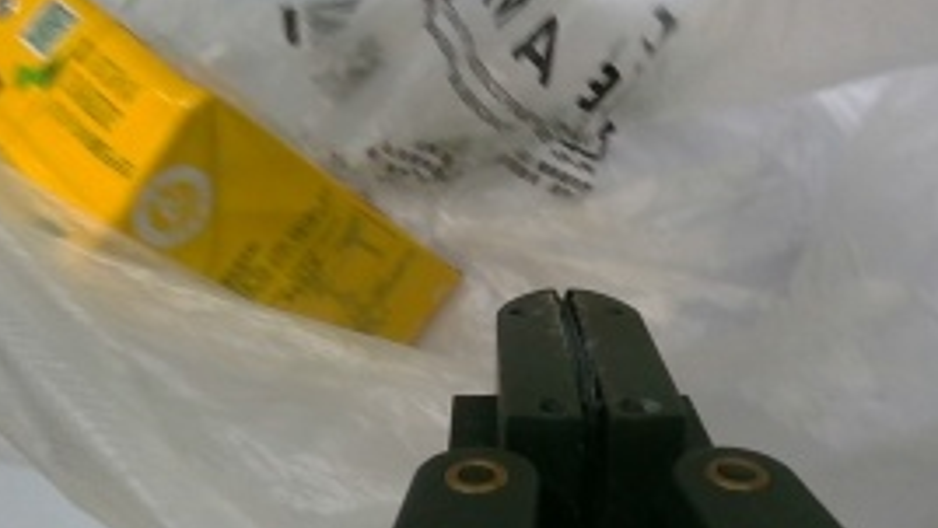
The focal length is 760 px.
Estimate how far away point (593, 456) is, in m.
0.083
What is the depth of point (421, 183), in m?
0.219
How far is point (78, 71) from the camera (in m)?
0.124
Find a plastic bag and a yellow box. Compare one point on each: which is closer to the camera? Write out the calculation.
Plastic bag: pixel (929, 253), depth ≈ 17.5 cm
Yellow box: pixel (124, 138), depth ≈ 11.7 cm
Comparison: 11.7 < 17.5
Closer to the camera: yellow box
